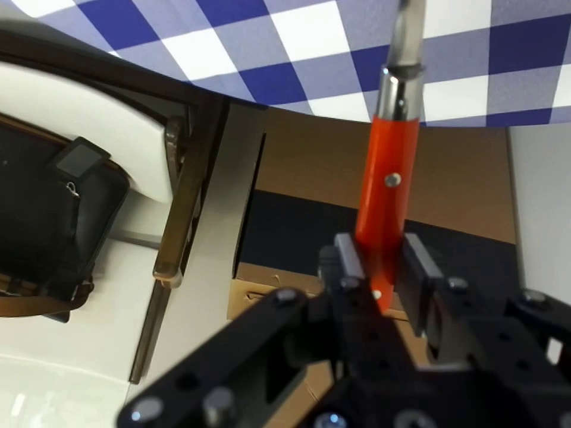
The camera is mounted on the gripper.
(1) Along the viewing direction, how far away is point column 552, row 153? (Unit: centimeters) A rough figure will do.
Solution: It's 80 cm away.
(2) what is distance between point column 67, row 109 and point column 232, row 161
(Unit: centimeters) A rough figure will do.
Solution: About 47 cm apart.
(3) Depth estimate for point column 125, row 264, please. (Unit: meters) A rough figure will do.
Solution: The camera is 1.02 m from point column 125, row 264.
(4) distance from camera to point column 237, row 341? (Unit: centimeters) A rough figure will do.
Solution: About 10 cm.
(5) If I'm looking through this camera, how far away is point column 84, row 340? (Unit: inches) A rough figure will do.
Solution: Close to 39 in.
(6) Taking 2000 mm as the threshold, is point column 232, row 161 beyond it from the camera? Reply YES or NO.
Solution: NO.
